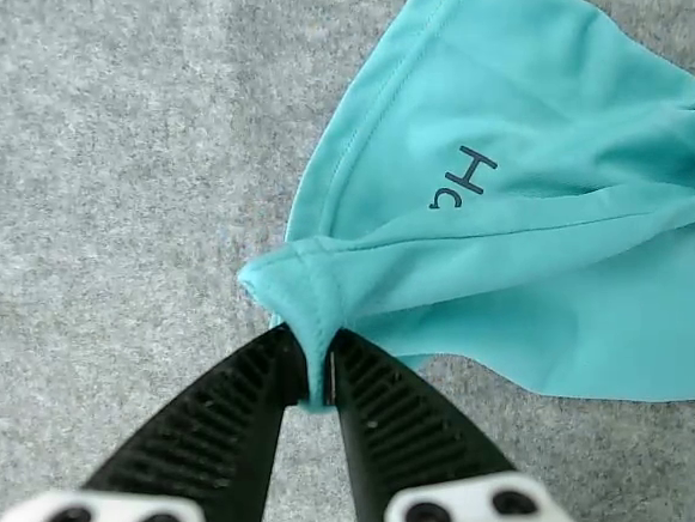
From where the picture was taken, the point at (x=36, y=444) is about 29.1 cm away.
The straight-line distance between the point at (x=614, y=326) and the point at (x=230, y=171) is 17.6 cm.
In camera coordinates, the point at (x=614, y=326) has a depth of 21.9 cm.
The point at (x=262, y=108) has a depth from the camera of 24.4 cm.
